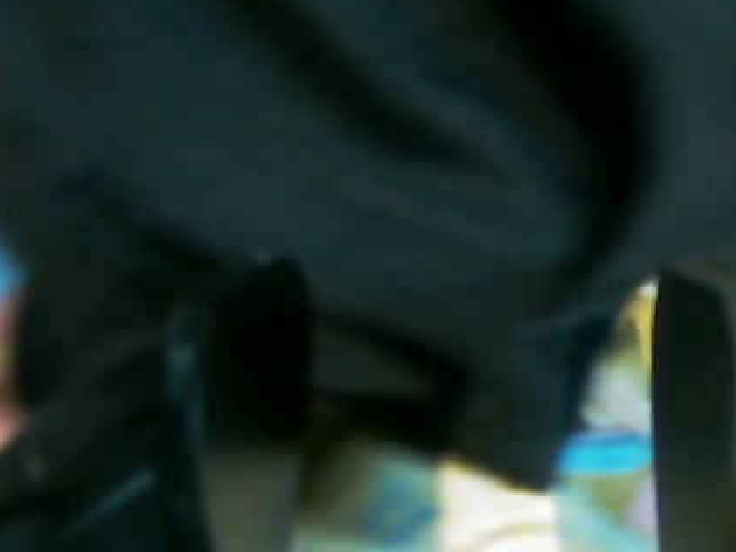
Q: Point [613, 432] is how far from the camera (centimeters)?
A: roughly 14.2 centimeters
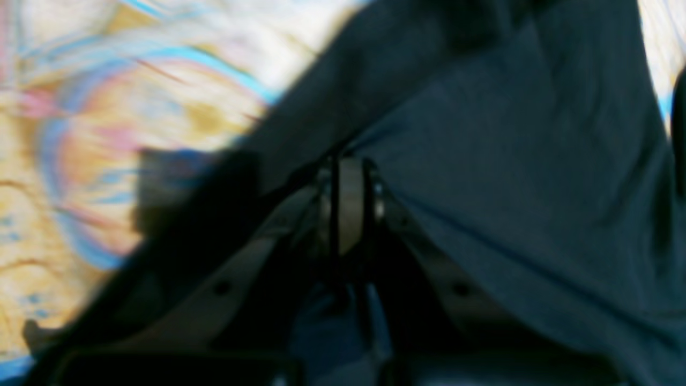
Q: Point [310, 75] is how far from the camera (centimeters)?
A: roughly 12.2 centimeters
